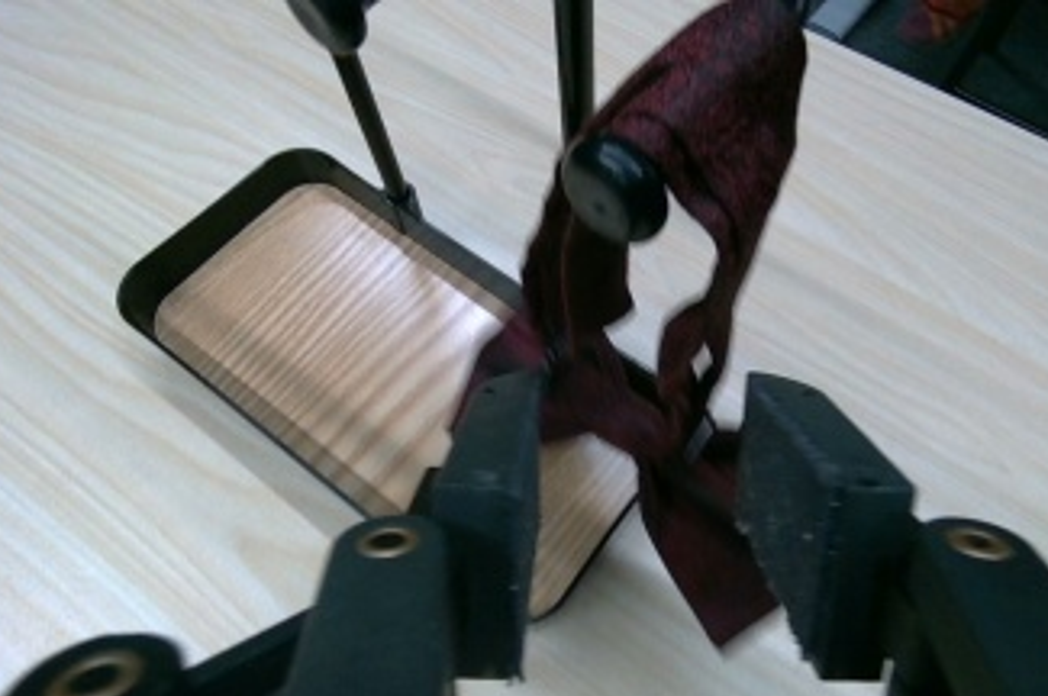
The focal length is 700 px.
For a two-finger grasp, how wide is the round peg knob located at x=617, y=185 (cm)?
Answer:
About 1.4 centimeters across.
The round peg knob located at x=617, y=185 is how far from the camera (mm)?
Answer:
Its depth is about 76 millimeters.
